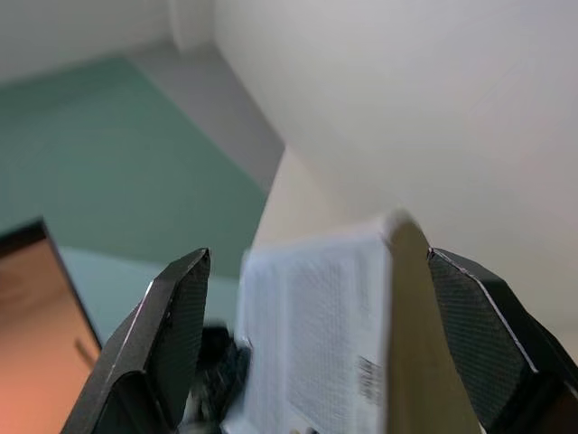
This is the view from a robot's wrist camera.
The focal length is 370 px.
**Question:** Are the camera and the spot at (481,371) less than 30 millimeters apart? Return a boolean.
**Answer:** False

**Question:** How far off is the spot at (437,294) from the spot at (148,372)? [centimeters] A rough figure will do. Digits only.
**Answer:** 8

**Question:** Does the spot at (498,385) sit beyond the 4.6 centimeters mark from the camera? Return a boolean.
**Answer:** True

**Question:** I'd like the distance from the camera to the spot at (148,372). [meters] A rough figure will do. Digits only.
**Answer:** 0.07

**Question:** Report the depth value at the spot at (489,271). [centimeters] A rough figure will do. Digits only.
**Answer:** 9

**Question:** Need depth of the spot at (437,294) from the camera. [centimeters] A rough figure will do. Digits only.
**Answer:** 11

